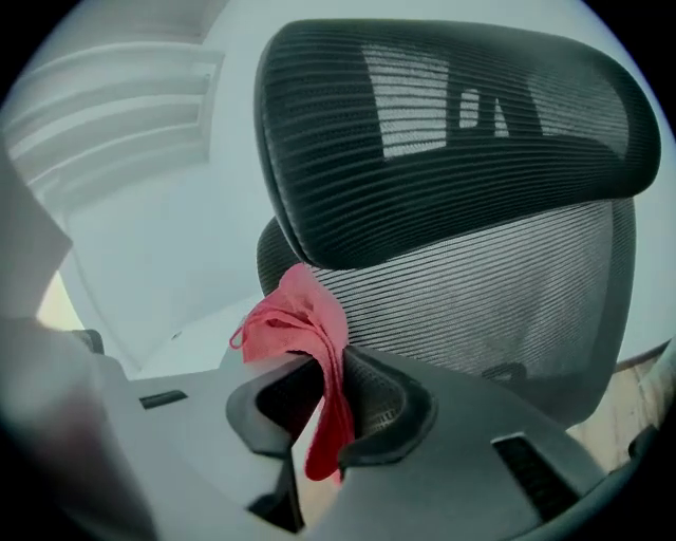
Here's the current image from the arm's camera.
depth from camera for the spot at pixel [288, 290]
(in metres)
About 0.118 m.
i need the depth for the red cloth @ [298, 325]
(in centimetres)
That's 10.9 cm.
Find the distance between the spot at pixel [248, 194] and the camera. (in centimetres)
68.4 cm, roughly.
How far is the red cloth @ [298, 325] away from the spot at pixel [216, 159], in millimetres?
About 1138 mm apart.
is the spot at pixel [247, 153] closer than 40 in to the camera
yes
